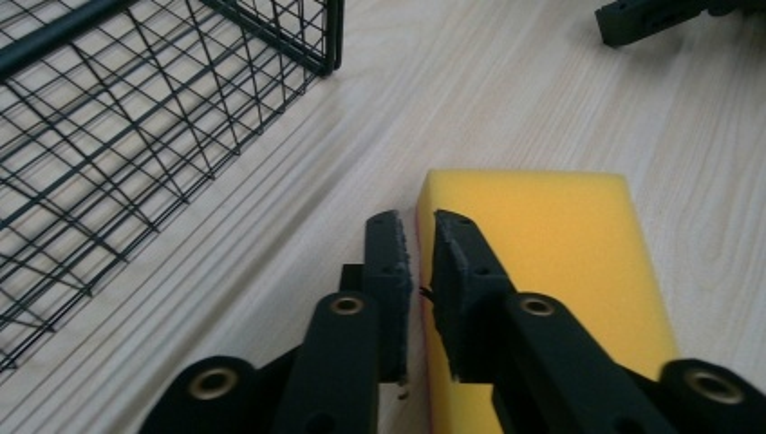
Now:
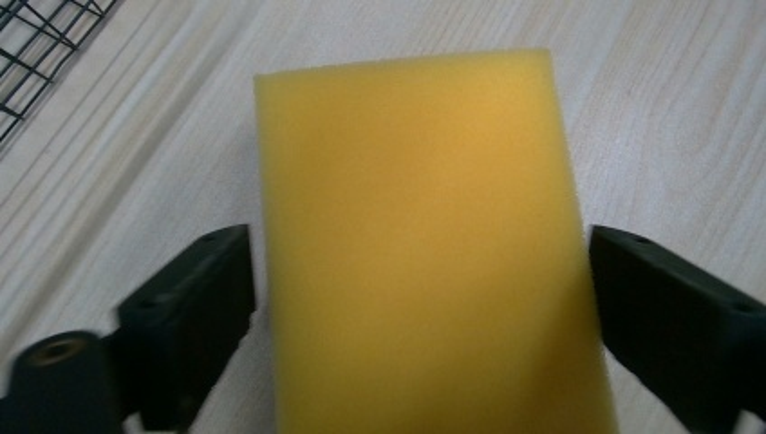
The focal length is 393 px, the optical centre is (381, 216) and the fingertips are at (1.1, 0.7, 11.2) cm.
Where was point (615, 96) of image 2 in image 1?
[650, 214]
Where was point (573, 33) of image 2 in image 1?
[617, 165]
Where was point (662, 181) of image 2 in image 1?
[692, 279]
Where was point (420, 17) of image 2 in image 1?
[509, 141]
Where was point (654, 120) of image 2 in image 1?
[680, 234]
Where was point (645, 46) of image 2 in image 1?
[667, 180]
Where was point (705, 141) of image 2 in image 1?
[718, 253]
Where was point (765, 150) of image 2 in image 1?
[761, 263]
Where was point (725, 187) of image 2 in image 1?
[738, 288]
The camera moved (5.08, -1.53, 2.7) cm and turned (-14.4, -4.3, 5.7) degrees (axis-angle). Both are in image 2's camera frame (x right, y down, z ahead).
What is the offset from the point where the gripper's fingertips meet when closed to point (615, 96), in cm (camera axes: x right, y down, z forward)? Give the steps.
Same point in image 1: (650, 214)
Lens distortion: small
Without the rotation = (650, 214) rotated by (14.4, 4.3, -5.7) degrees = (702, 78)
Disparity in x = 702 - 615 = 87 px
Pixels from centre = 702 - 381 = 321 px
Depth = (focal length × move right - pixels from centre × move ahead) / disparity = (393 × 5.08 - 321 × 2.7) / 87 = (1996.44 - 866.7) / 87 = 1129.74 / 87 = 13.0 cm
Right of the camera = (x - centre x) × depth / focal length = (615 - 381) × 13.0 / 393 = 7.7 cm
Down from the camera = (y - centre y) × depth / focal length = (96 - 216) × 13.0 / 393 = -4.0 cm
Offset = (right, down, depth) - fingertips = (7.7, -4.0, 13.0) - (1.1, 0.7, 11.2) = (6.6, -4.7, 1.8) cm
Between the fingers? no
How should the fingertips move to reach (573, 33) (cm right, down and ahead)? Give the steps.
Same point in image 1: (617, 165)
Lens distortion: small
Without the rotation = (617, 165) rotated by (14.4, 4.3, -5.7) degrees = (668, 24)
Disparity in x = 668 - 573 = 95 px
Pixels from centre = 668 - 381 = 287 px
Depth = (focal length × move right - pixels from centre × move ahead) / disparity = (393 × 5.08 - 287 × 2.7) / 95 = (1996.44 - 774.9) / 95 = 1221.54 / 95 = 12.9 cm
Right of the camera = (x - centre x) × depth / focal length = (573 - 381) × 12.9 / 393 = 6.3 cm
Down from the camera = (y - centre y) × depth / focal length = (33 - 216) × 12.9 / 393 = -6.0 cm
Offset = (right, down, depth) - fingertips = (6.3, -6.0, 12.9) - (1.1, 0.7, 11.2) = (5.2, -6.7, 1.7) cm
Between the fingers? no
